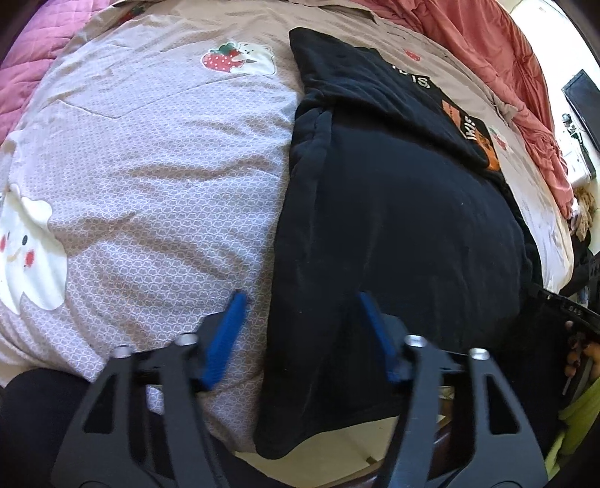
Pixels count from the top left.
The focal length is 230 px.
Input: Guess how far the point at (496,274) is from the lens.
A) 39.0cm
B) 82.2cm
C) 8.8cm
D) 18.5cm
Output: D
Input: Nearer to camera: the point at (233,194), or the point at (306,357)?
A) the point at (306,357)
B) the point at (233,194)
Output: A
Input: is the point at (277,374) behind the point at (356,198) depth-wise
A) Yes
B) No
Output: B
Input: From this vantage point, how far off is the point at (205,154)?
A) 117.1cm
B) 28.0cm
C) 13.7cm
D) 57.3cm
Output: C
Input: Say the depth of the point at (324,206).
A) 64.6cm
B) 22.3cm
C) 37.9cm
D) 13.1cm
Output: D
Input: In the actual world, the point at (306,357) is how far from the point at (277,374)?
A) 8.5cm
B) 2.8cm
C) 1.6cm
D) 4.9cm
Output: C
